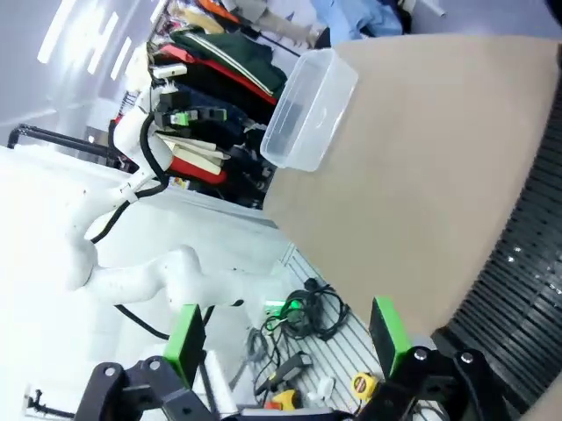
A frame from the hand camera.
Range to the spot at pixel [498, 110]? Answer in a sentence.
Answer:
The camera is separated from the spot at pixel [498, 110] by 39.9cm.
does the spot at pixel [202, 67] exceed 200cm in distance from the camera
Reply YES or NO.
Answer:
NO.
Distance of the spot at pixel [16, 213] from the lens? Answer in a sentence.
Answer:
The spot at pixel [16, 213] sits 145.6cm from the camera.
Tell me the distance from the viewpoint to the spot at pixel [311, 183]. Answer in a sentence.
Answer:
From the viewpoint of this photo, the spot at pixel [311, 183] is 83.1cm away.
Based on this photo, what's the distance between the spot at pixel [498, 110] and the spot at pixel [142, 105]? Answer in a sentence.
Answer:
The distance of the spot at pixel [498, 110] from the spot at pixel [142, 105] is about 72.3cm.
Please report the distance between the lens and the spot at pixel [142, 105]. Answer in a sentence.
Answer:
The distance between the lens and the spot at pixel [142, 105] is 66.1cm.
